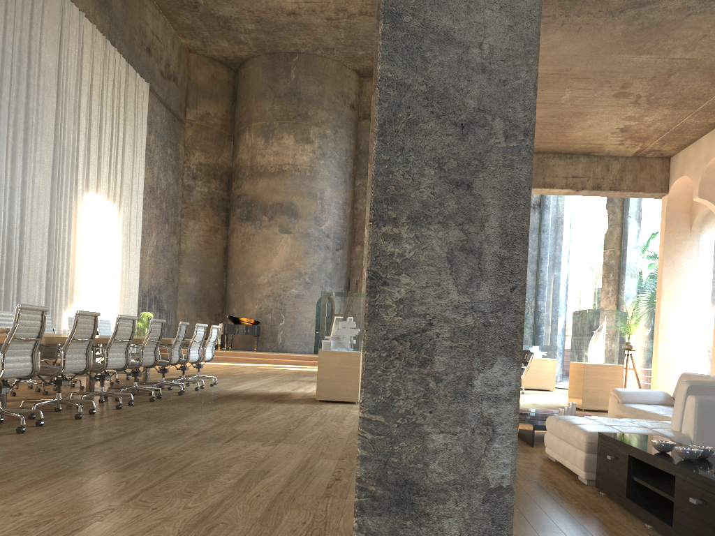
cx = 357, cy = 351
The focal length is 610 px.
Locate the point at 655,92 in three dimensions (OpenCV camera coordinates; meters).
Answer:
(3.37, -2.92, 6.92)

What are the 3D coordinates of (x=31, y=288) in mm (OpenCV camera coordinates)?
(-7283, -1392, 13691)

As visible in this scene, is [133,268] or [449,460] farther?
[133,268]

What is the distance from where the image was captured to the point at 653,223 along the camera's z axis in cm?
3781

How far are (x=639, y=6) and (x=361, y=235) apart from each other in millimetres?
19745

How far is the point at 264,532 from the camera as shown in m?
2.68

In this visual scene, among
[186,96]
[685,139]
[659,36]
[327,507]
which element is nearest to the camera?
[327,507]

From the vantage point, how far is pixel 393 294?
1723 millimetres

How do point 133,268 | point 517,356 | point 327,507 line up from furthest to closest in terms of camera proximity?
point 133,268
point 327,507
point 517,356

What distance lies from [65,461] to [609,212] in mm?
12717

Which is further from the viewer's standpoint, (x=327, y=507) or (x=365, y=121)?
(x=365, y=121)

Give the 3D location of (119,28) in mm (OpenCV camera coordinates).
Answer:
(-6819, -9232, 17549)

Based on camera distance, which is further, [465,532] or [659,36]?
[659,36]

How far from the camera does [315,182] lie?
76.0ft

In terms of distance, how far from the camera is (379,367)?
68.0 inches

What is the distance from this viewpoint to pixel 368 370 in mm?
1728

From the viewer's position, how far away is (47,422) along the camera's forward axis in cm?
546

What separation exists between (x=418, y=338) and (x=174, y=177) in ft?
74.9

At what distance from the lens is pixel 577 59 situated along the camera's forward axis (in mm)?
6245

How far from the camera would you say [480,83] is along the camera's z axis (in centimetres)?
170

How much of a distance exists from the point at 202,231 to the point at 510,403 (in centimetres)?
2355

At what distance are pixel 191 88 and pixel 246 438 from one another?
860 inches

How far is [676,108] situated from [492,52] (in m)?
6.92
